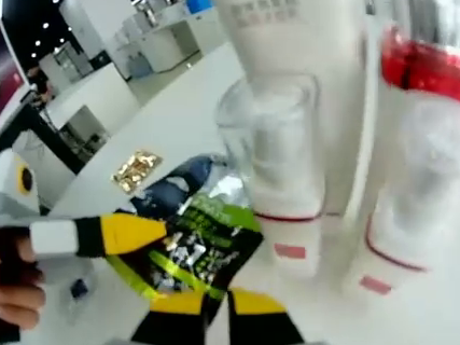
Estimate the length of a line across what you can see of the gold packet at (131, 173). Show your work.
Real size: about 6.3 cm
Opposite edges: (119, 186), (152, 153)
Size in the image = sqrt((152 - 119)^2 + (186 - 153)^2) = 47 px
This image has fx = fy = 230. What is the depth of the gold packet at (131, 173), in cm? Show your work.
Distance = focal length * real size / size in the image = 230 * 6.3 / 47 = 30.8 cm
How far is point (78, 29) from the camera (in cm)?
308.6
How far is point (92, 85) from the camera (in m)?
1.550
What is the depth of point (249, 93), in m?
0.058
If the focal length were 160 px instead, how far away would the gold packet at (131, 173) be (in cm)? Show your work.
Distance = focal length * real size / size in the image = 160 * 6.3 / 47 = 21.4 cm
